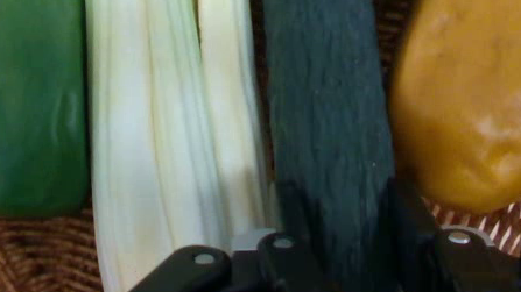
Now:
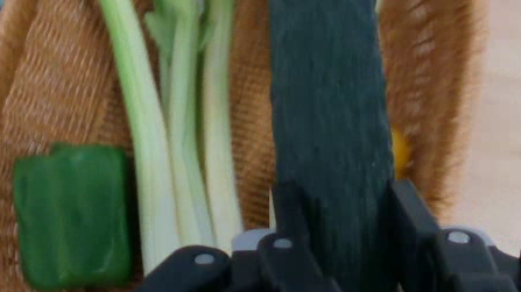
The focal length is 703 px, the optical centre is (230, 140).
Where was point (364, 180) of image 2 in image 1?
moved
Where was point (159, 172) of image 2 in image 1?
[145, 30]
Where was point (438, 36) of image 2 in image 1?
out of view
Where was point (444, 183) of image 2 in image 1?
out of view
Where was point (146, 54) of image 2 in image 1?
out of view
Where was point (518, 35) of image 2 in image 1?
out of view
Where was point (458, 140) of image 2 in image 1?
out of view
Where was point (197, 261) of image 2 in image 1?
on the gripper
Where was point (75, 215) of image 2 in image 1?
out of view
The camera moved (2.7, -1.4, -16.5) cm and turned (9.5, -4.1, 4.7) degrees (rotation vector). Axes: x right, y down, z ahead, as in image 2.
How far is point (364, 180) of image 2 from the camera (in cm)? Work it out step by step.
Match in image 1: it moved, so can't triangulate
Estimated depth ≈ 18.5 cm
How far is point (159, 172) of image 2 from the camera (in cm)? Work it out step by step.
Match in image 1: (145, 30)
Lens distortion: small
Without the rotation = (145, 30) rotated by (-9.5, 4.1, -4.7) degrees = (193, 153)
Shift in x = 193 - 159 = 34 px
Pixels from centre = 193 - 230 = -37 px
Depth = (focal length × move right - pixels from centre × move ahead) / shift = (703 × 2.7 - (-37) × (-16.5)) / 34 = (1898.1 - 610.5) / 34 = 1287.6 / 34 = 37.9 cm
